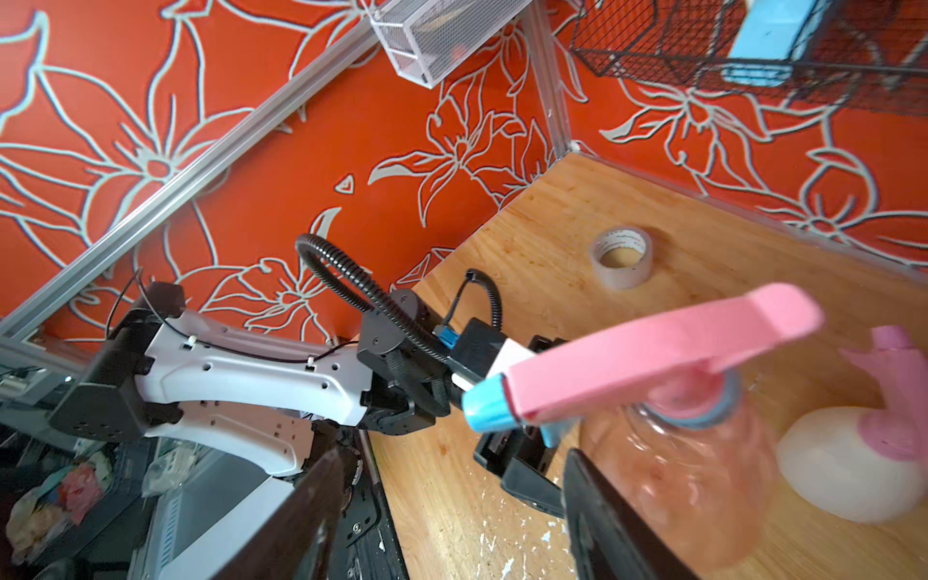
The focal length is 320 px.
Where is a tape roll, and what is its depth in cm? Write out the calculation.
Position in the image: (626, 236)
Endpoints: (614, 228), (632, 287)
Apparent span = sqrt((632 - 614)^2 + (287 - 228)^2) = 62 px
Real span ≈ 10.2 cm
Distance = focal length * real span / apparent span = 320 * 10.2 / 62 = 52.6 cm
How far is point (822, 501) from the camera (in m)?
0.306
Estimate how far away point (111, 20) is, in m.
0.415
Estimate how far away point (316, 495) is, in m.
0.075
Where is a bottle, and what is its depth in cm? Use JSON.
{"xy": [839, 438], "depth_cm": 26.2}
